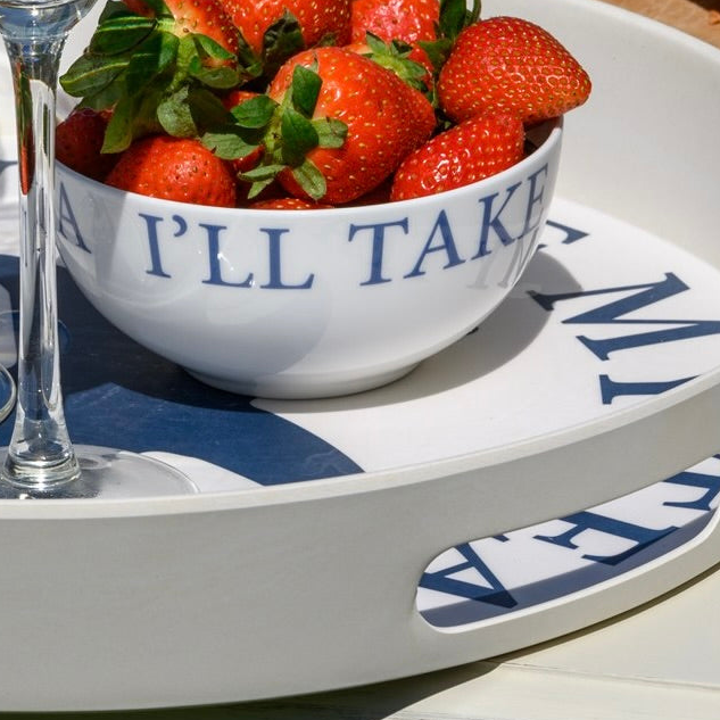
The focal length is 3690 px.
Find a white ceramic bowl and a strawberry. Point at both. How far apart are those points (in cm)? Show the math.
White ceramic bowl: pixel (306, 278), depth ≈ 74.9 cm
Strawberry: pixel (325, 126), depth ≈ 74.6 cm
Offset across the image ≈ 3.1 cm
Depth offset = 74.9 − 74.6 = 0.3 cm
Total distance = √(offset across the image² + depth offset²) = √(3.1² + 0.3²) = 3.1 cm
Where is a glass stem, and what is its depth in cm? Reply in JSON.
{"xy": [38, 278], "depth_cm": 73.8}
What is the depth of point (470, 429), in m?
0.775
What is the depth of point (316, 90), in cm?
75.0
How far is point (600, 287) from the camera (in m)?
0.840
